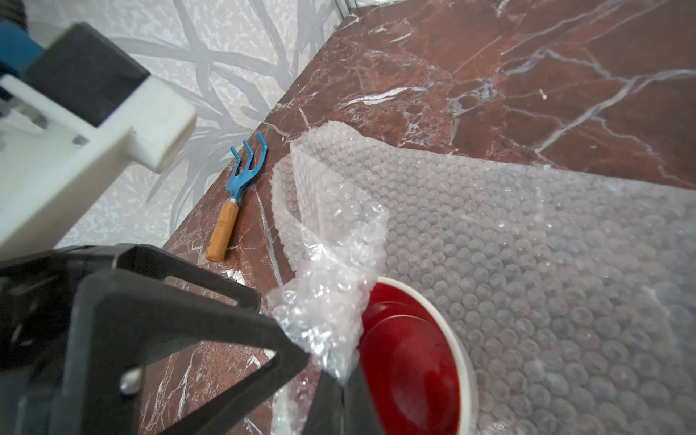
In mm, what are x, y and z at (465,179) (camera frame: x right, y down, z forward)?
(108, -31, 211)

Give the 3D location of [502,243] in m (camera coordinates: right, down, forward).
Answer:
(0.117, 0.017, 0.176)

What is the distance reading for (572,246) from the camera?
156mm

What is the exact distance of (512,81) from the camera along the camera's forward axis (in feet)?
0.76

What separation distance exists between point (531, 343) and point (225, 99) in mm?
538

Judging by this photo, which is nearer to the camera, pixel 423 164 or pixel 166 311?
pixel 166 311

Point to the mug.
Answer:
(414,361)

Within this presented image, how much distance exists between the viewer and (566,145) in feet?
0.60

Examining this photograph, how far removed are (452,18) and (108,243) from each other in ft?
2.11

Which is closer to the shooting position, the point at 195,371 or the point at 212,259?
the point at 195,371

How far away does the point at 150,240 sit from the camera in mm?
479

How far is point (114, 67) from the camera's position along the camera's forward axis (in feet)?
0.30

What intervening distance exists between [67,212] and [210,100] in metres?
0.43

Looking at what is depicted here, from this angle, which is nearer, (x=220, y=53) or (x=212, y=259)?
(x=212, y=259)

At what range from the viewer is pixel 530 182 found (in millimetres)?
184

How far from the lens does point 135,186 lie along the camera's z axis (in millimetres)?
433

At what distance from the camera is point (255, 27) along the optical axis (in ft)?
1.47

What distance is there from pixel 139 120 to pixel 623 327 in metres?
0.25
